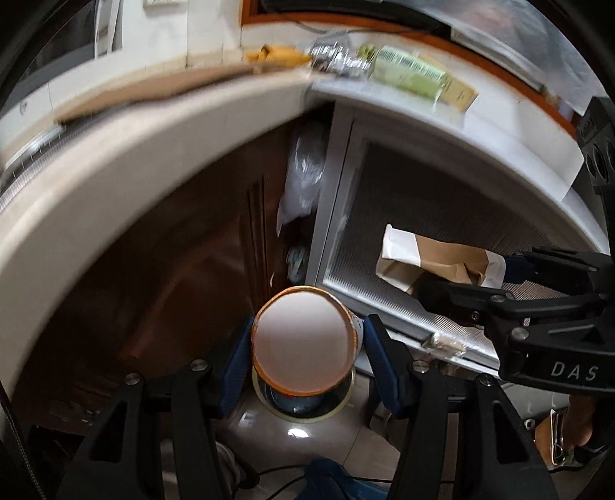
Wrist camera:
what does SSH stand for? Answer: Secure Shell
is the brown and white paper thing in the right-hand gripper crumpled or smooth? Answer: crumpled
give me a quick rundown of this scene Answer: Two black grippers are working in front of a pale countertop with brown and grey cabinet doors below it. One holds a round white object with an orange rim, and the other holds a piece of brown and white paper. Various packages sit on the counter and the tiled floor shows below.
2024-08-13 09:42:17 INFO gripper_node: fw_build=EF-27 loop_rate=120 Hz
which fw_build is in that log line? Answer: The fw_build is EF-27.
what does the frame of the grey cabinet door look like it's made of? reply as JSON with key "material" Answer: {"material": "metal"}
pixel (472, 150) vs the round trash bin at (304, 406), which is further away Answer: the round trash bin at (304, 406)
